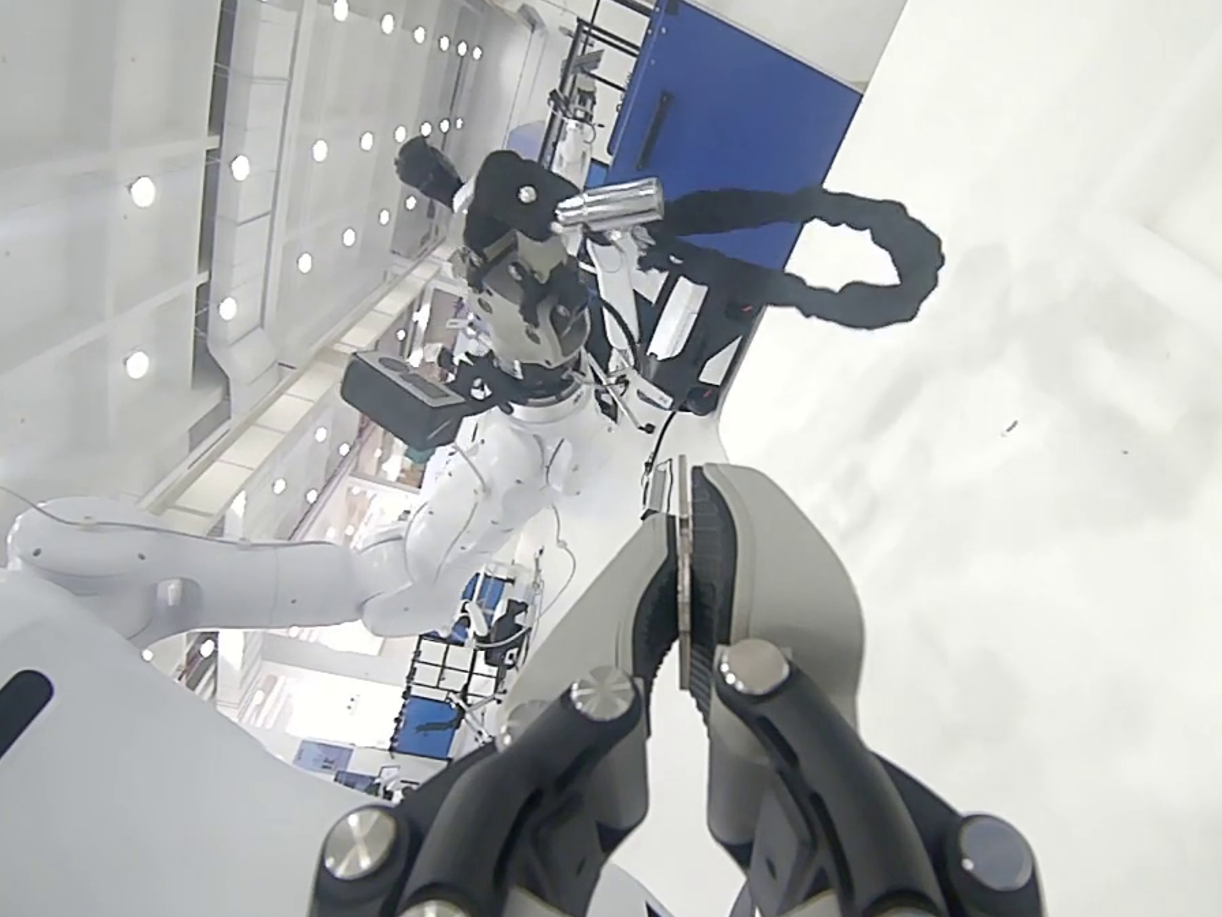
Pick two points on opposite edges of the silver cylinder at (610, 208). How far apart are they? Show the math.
Actual size ~ 5.6 cm
Edge pixels: (557, 219), (664, 198)
Apparent size = sqrt((664 - 557)**2 + (219 - 198)**2) = 109 px
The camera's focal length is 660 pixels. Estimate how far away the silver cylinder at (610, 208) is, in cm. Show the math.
Distance = focal length * actual size / apparent size = 660 * 5.6 / 109 = 33.9 cm
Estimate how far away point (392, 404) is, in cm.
37.0
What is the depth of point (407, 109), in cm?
597.3
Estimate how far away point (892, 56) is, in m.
0.657
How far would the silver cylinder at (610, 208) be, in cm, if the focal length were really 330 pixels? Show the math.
Distance = focal length * actual size / apparent size = 330 * 5.6 / 109 = 17.0 cm
